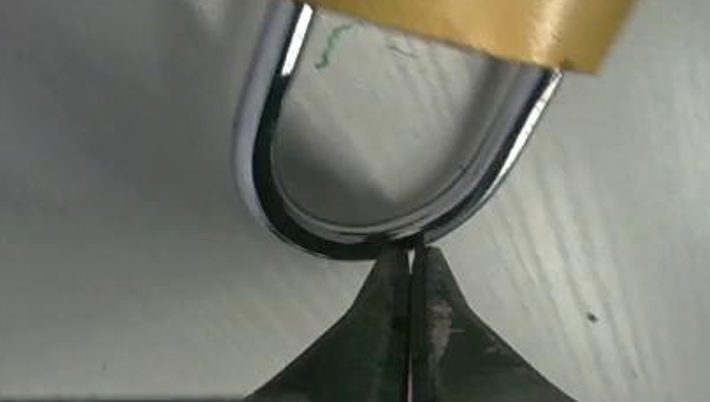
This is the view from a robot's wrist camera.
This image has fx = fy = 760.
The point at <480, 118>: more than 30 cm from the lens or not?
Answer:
No.
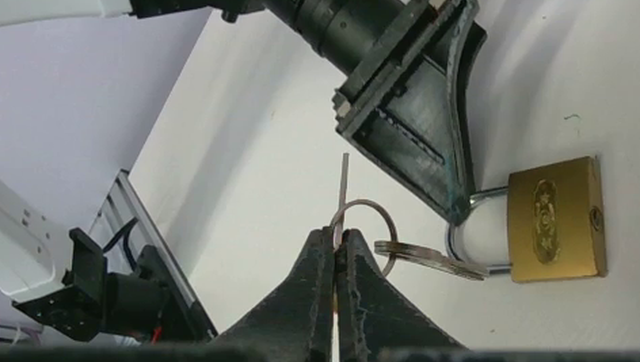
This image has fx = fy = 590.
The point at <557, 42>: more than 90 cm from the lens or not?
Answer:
No.
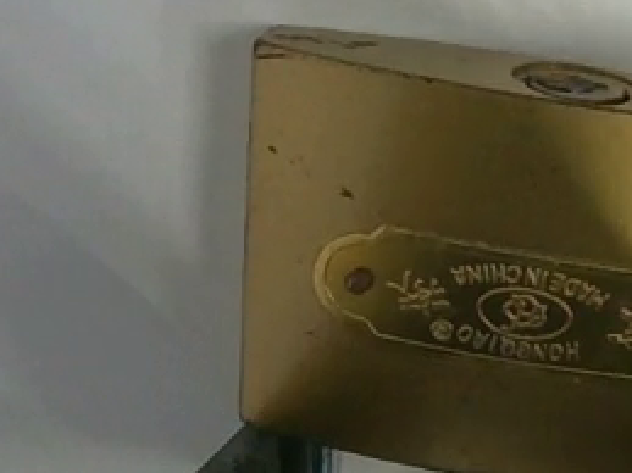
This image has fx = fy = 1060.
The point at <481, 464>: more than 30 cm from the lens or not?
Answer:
No.
